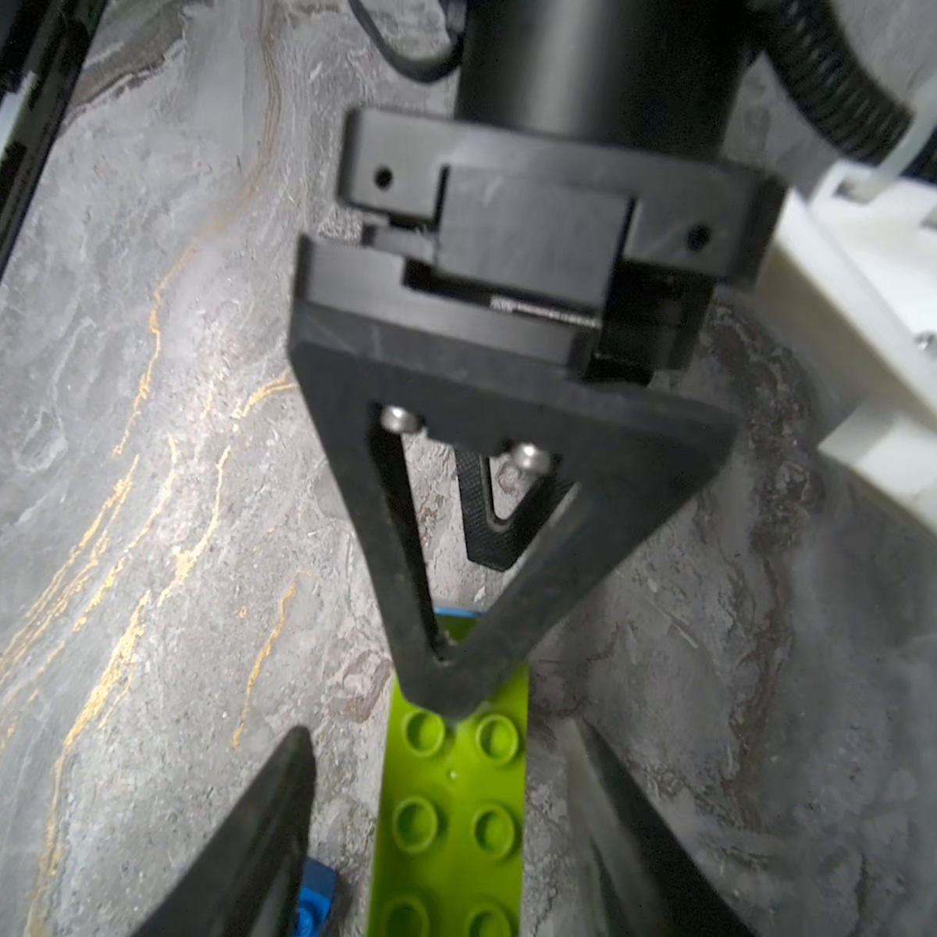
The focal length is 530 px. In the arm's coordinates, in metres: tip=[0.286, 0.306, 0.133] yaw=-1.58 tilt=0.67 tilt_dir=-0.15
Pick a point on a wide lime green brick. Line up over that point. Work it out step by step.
Wide lime green brick: at (448, 827)
Spot straight below the gripper: (437, 725)
Offset right in the picture ~ 0.003 m
Offset up in the picture ~ -0.019 m
Picture right, in the arm's axes = (cos(yaw), sin(yaw)) = (cos(-1.58), sin(-1.58)) = (-0.009, -1.000)
Picture up, in the arm's axes = (-sin(yaw), cos(yaw)) = (1.000, -0.009)
Move = offset right * picture right + offset up * picture up = 0.003 * (-0.009, -1.000) + (-0.019) * (1.000, -0.009) = (-0.019, -0.003) m
Goal = tip + move = (0.286, 0.306) + (-0.019, -0.003) = (0.267, 0.303) m
Length of the move = sqrt((-0.019)**2 + (-0.003)**2) = 0.019 m
Lined up to begin with (within 0.02 m)? 0.019 < 0.02, so yes
